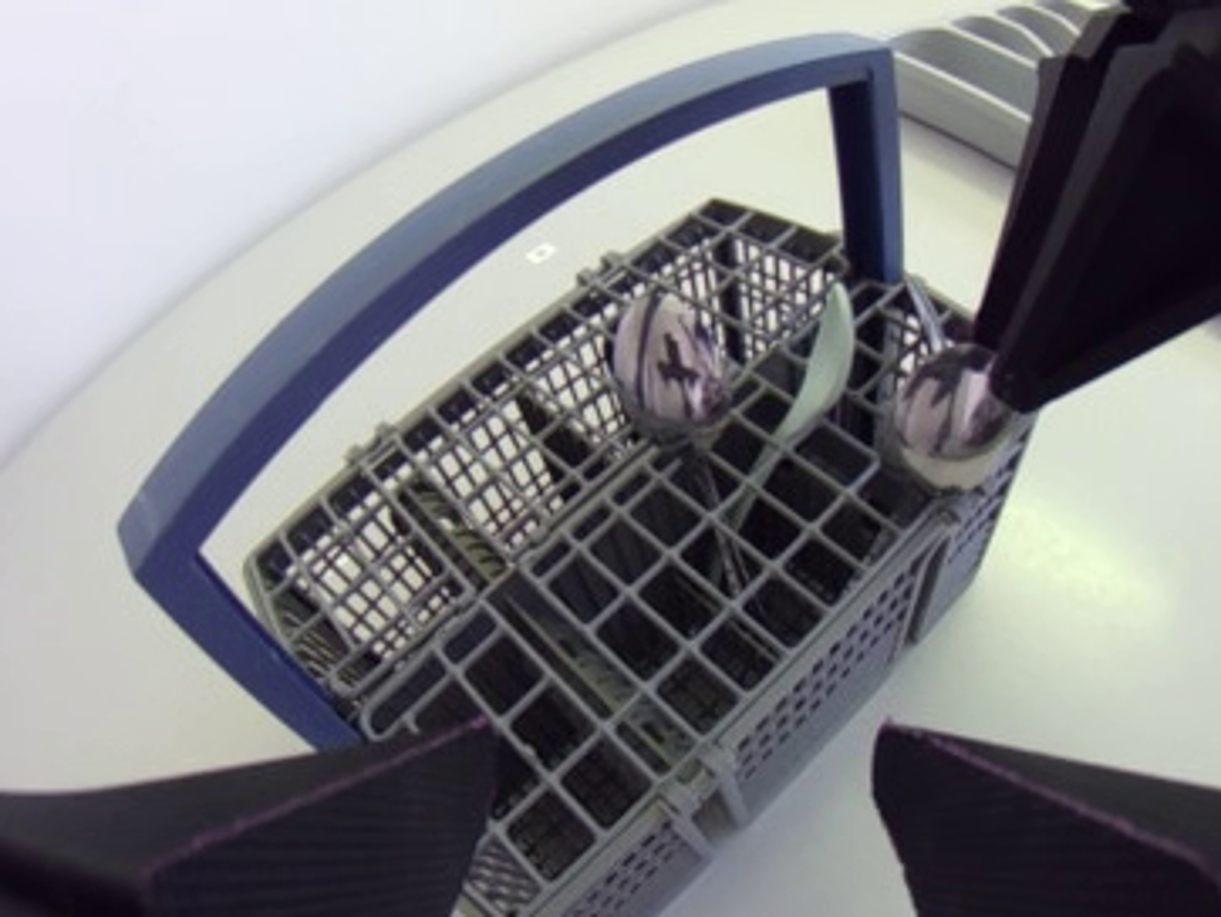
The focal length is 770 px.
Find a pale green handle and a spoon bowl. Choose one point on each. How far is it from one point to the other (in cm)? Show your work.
Pale green handle: pixel (824, 338), depth ≈ 18.5 cm
Spoon bowl: pixel (666, 355), depth ≈ 19.1 cm
Difference across the image ≈ 4.0 cm
Depth difference = 19.1 - 18.5 = 0.6 cm
Total distance = √(difference across the image² + depth difference²) = √(4.0² + 0.6²) = 4.0 cm
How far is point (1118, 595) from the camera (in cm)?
29.2
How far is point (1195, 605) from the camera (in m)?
0.283
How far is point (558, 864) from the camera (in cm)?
16.1
